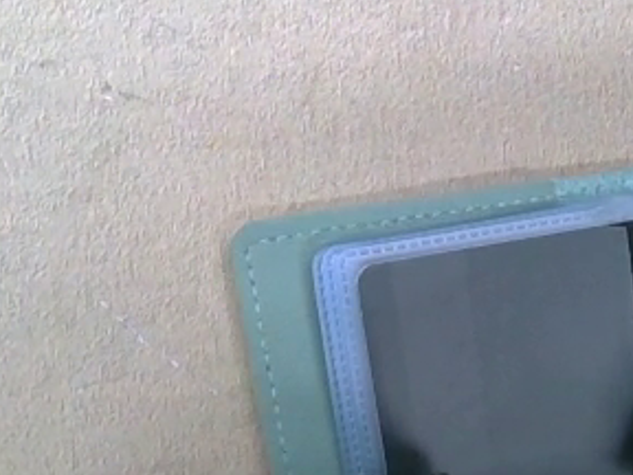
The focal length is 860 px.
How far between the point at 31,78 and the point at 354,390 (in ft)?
0.23

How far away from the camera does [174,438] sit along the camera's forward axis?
0.15 metres

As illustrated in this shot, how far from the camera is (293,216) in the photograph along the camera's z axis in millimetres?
150

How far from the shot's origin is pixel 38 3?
144 millimetres

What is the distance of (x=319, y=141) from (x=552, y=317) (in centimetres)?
5.2

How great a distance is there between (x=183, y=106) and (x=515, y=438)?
0.268ft

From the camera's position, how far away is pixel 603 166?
159mm

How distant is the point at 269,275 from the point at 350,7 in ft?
0.15

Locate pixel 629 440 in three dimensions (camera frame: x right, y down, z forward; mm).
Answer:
(60, 39, 156)

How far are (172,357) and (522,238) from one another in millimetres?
65

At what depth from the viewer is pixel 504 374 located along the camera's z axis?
0.499 ft

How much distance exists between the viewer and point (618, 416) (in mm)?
155

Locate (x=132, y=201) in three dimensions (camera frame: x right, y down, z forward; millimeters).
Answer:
(-29, -5, 147)

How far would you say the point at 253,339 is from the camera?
0.15 m

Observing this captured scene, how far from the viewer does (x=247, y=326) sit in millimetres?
150

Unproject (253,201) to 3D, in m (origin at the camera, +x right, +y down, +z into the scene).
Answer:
(-0.010, -0.006, 0.150)

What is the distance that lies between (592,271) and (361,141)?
0.05 metres

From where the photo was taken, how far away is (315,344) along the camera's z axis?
0.492 ft
